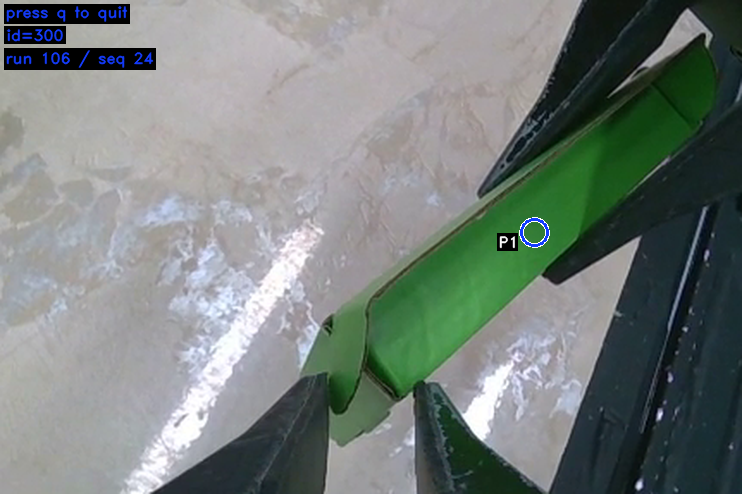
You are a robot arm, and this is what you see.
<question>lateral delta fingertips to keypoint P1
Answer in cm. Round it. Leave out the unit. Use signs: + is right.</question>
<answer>4</answer>
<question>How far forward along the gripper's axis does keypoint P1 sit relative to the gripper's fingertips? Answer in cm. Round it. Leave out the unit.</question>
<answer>4</answer>
